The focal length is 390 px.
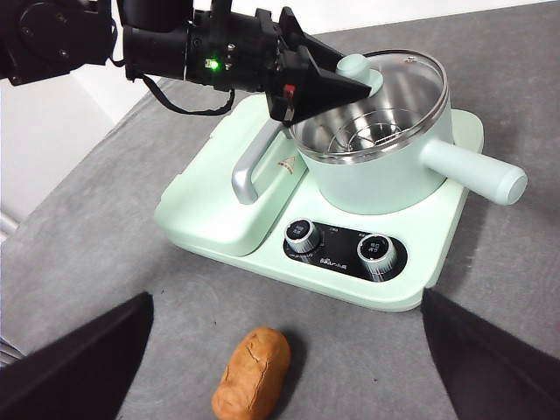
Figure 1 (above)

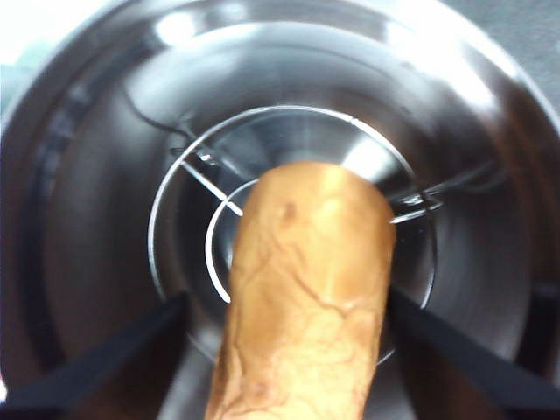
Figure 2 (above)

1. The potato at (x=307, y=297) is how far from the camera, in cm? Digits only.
10.0
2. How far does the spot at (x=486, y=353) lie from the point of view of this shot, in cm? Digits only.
8.3
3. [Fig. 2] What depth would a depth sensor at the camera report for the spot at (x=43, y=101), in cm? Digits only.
10.2
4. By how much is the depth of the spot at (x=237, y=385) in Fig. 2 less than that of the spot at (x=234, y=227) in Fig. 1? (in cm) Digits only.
33.3
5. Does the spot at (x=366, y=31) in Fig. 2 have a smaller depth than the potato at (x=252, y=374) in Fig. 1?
yes
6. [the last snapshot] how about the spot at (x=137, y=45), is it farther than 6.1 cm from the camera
yes
